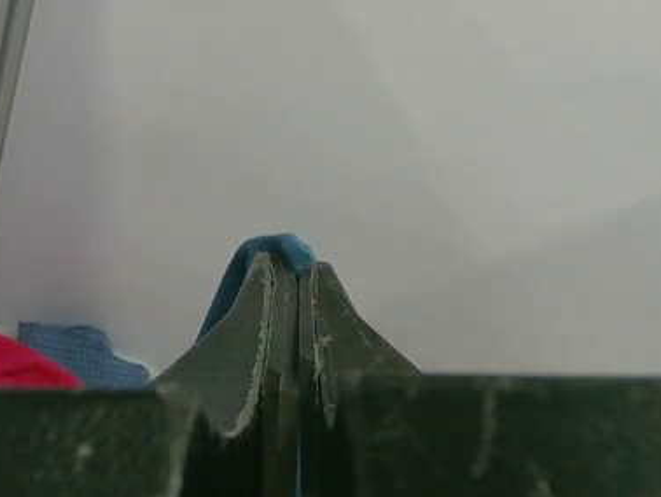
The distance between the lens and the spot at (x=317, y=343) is 9 cm.
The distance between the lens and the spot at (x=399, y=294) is 94 cm.
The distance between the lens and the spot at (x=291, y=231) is 89 cm.
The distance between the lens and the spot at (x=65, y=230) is 87 cm.
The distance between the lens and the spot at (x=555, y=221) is 90 cm.
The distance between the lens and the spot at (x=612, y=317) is 97 cm.
